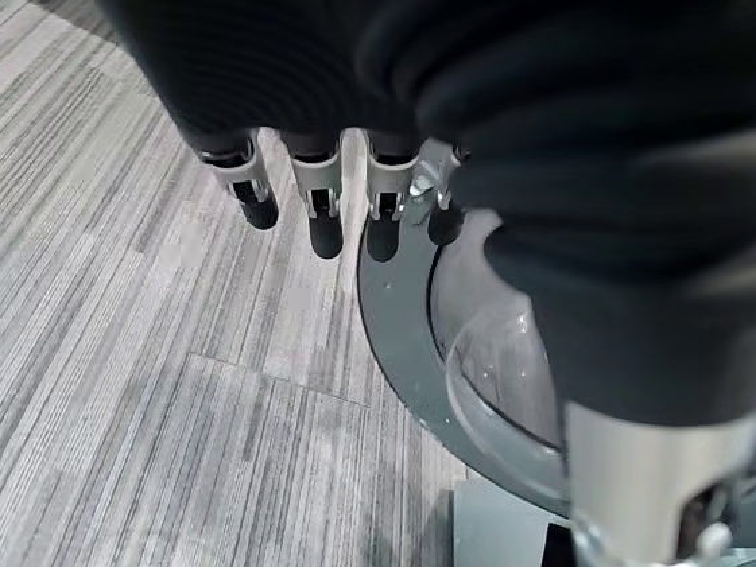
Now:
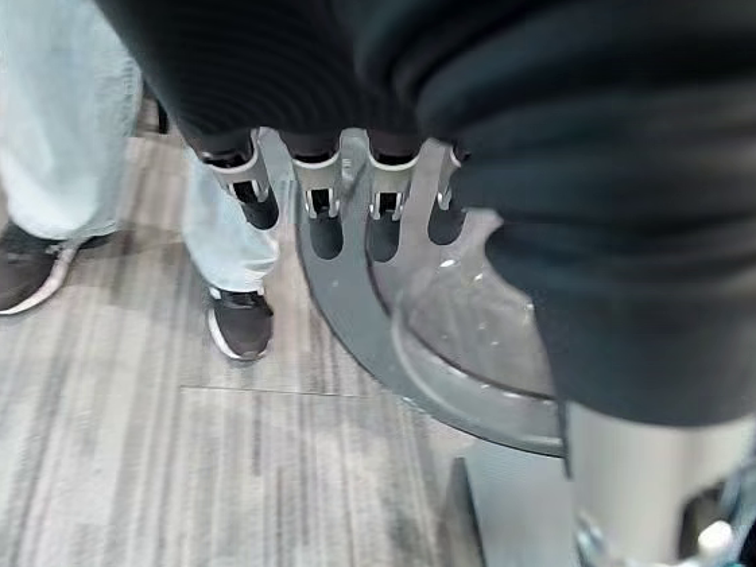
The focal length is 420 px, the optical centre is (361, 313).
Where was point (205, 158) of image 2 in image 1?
on the gripper
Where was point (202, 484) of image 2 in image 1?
[189, 456]
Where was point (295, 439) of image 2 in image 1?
[291, 432]
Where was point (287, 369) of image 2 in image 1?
[298, 360]
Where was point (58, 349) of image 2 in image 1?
[74, 283]
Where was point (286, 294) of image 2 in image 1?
[310, 284]
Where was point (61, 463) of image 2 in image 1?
[51, 401]
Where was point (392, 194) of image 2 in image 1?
on the gripper
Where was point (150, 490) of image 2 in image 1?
[135, 451]
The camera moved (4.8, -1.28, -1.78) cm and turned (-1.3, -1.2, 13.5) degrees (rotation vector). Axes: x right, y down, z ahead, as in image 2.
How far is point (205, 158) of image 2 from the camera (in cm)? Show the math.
In image 1: it moves with the camera, so can't triangulate
Estimated depth ≈ 9.8 cm
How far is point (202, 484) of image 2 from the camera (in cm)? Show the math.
In image 1: (189, 456)
Lens distortion: small
Without the rotation = (189, 456) rotated by (1.3, 1.2, -13.5) degrees = (237, 479)
Shift in x = 237 - 202 = 35 px
Pixels from centre = 237 - 361 = -124 px
Depth = (focal length · move right - pixels from centre · move ahead) / shift = (420 · 4.8 - (-124) · (-1.78)) / 35 = (2016 - 220.72) / 35 = 1795.28 / 35 = 51.3 cm
